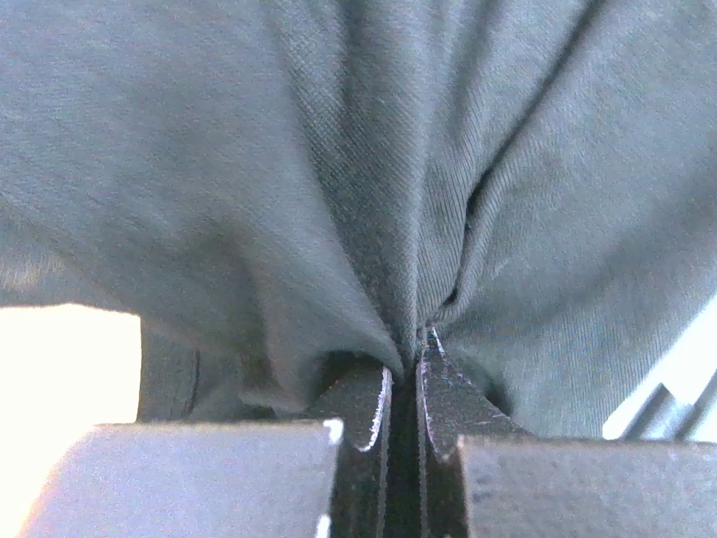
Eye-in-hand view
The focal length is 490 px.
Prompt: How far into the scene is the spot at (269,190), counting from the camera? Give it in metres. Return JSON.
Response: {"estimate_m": 0.118}

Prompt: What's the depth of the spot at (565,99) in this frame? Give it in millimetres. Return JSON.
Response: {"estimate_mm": 139}

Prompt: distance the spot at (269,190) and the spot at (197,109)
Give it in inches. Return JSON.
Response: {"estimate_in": 1.1}

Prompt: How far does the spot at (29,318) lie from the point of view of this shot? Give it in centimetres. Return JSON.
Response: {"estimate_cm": 14.0}

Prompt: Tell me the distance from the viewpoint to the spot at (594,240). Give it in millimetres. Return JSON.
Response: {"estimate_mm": 153}

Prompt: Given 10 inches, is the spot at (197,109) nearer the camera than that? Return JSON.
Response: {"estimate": true}

